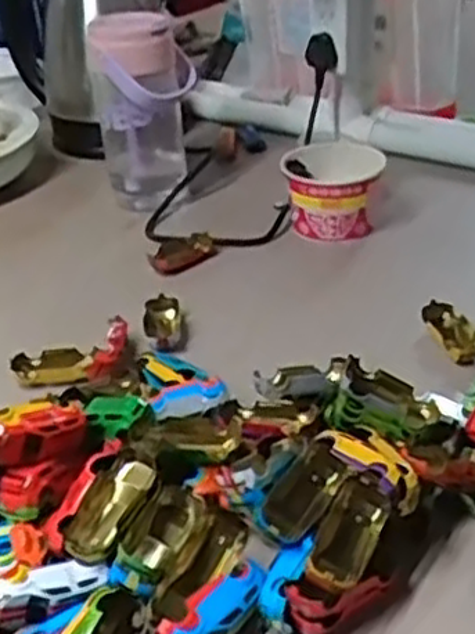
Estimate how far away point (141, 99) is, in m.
0.85
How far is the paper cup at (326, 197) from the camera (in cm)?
85.0
